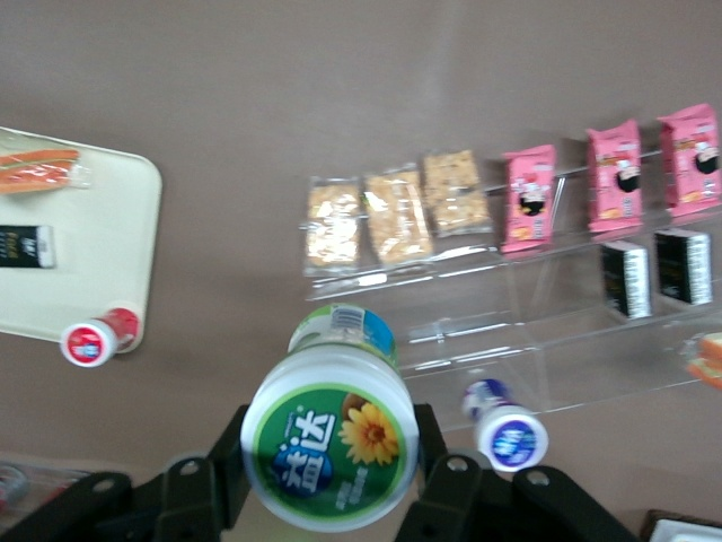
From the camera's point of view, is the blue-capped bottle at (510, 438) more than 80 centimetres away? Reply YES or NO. NO.
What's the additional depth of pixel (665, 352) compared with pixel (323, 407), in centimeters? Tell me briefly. By about 47.7 centimetres.
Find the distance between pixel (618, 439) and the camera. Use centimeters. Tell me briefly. Estimated at 62.7 centimetres.
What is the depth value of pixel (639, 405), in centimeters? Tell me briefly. About 61.9 centimetres from the camera.
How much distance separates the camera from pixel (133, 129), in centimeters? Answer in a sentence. It's 55.3 centimetres away.
